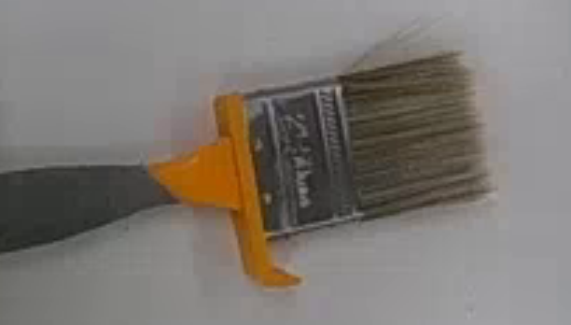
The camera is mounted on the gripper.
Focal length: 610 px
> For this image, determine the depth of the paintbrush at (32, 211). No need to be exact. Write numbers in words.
One hundred seventy-two millimetres.
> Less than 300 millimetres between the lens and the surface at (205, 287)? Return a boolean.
True
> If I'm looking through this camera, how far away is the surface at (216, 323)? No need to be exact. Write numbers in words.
Two hundred six millimetres.
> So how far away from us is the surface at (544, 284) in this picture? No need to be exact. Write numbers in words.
Two hundred fifty-two millimetres.
